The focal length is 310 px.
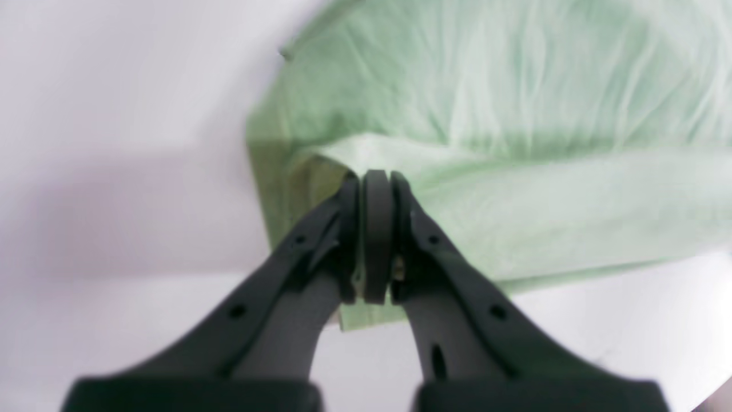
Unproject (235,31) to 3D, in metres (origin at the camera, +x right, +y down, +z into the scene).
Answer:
(-0.067, -0.087, 0.152)

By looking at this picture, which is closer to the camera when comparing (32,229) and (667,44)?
(32,229)

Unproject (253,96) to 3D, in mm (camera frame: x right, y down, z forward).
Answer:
(-59, -56, 154)

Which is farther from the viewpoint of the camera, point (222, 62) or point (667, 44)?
point (667, 44)

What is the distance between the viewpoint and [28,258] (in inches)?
5.17

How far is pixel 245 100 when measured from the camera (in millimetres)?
153

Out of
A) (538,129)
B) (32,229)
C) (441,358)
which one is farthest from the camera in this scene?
(538,129)

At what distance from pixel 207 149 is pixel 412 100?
0.105 metres

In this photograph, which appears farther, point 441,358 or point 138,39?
point 138,39

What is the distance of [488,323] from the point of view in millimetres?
61

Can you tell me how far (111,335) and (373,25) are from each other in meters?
0.193

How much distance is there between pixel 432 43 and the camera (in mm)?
163

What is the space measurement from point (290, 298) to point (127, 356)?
0.421 feet

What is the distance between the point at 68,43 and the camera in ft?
0.437

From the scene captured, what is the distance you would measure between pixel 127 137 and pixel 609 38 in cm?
30.0

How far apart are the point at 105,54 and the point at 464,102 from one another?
0.575ft

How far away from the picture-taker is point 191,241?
0.149m

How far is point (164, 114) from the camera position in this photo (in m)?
0.144

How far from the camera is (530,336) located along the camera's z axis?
0.193ft

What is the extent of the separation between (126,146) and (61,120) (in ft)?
0.088

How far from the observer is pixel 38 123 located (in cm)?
13.1

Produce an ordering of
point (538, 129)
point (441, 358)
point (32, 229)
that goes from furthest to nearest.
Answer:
point (538, 129) → point (32, 229) → point (441, 358)

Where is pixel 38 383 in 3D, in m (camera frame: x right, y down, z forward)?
(-0.148, 0.077, 0.134)
